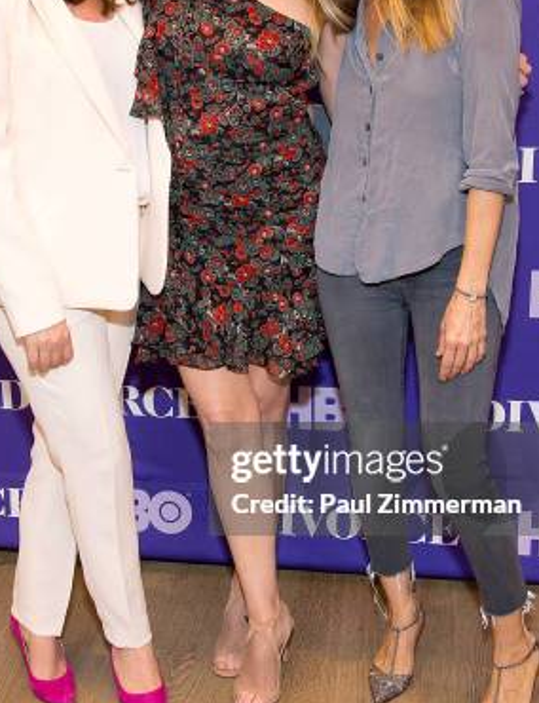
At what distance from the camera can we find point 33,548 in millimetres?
2581

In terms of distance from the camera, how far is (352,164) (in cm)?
229

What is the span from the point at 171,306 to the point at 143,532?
916 mm

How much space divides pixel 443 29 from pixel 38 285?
847 mm

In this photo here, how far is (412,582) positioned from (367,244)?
0.83m

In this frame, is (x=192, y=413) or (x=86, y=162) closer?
(x=86, y=162)

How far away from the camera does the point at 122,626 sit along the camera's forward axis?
2.54 meters

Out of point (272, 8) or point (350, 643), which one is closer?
point (272, 8)

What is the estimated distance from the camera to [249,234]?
2401 mm

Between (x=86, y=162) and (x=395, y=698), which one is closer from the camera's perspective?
(x=86, y=162)

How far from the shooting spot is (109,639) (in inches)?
102

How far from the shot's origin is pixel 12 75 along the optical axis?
84.1 inches

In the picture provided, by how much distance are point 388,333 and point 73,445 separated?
65 cm

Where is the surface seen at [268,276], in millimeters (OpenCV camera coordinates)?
(-2, -149, 2420)

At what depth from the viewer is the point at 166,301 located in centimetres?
245

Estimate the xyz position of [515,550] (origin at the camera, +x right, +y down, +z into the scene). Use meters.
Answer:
(0.49, 0.39, 2.45)

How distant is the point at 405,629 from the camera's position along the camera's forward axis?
2.67 m

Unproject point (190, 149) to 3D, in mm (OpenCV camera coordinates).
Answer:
(-152, -390, 2331)

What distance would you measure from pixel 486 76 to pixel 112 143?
68 centimetres

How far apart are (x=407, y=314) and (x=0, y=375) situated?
1.15 m

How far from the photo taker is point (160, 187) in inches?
92.5
